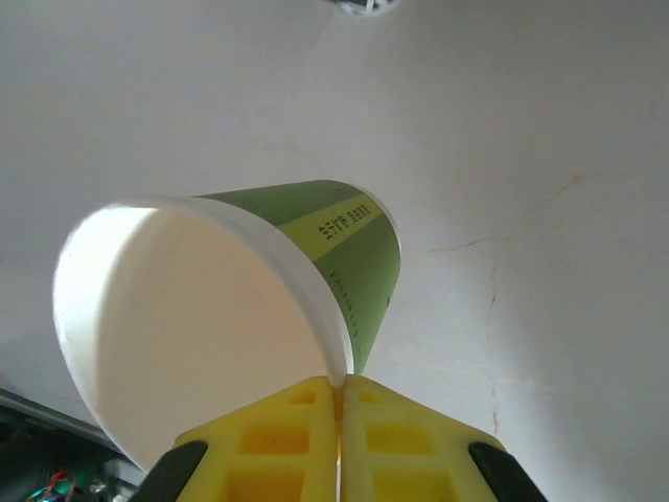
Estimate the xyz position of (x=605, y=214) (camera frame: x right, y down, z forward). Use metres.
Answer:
(0.137, -0.018, 0.204)

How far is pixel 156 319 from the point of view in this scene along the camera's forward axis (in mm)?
128

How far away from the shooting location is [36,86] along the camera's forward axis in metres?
0.342

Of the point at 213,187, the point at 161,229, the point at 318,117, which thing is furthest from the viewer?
the point at 213,187

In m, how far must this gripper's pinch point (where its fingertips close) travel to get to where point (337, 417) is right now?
0.019

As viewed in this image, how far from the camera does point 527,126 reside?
0.210 m

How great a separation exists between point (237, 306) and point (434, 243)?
138 millimetres

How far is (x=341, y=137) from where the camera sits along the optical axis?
9.78 inches

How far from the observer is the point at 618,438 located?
0.221m

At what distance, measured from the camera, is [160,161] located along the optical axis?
1.002 feet

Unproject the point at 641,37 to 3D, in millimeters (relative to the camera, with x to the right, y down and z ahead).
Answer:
(141, -97, 186)

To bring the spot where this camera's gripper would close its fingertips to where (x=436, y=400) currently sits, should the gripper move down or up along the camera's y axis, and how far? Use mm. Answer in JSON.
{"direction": "down", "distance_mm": 60}

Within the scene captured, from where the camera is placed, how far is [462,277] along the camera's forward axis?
23.6cm

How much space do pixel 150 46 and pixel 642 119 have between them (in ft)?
0.998

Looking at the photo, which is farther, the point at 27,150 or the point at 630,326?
the point at 27,150

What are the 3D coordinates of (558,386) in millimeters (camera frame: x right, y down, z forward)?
(126, 76, 227)

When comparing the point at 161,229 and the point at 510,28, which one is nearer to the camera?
the point at 161,229

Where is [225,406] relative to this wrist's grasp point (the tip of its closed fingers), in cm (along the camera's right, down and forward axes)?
(-3.6, 1.7, 3.9)

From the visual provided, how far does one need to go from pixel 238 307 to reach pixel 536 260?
16.4 centimetres

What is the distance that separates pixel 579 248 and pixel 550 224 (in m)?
0.019

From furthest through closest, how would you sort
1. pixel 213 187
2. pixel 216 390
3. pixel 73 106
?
pixel 73 106 > pixel 213 187 > pixel 216 390

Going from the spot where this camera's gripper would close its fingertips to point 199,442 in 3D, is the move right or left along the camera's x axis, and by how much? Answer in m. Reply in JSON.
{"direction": "left", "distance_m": 0.022}

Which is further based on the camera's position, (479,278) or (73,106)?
(73,106)

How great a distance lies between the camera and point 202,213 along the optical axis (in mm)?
86

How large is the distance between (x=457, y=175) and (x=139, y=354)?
0.179 meters

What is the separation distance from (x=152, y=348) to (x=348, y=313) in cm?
7.1

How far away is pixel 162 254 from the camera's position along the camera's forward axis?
120mm
